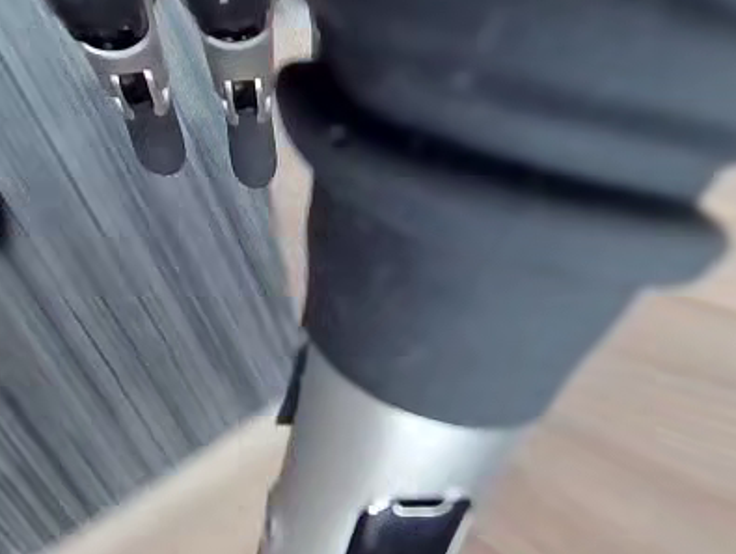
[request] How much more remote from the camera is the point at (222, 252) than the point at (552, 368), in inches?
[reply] 22.0
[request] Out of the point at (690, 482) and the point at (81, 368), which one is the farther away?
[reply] point at (81, 368)
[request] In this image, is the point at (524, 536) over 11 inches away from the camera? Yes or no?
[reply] yes
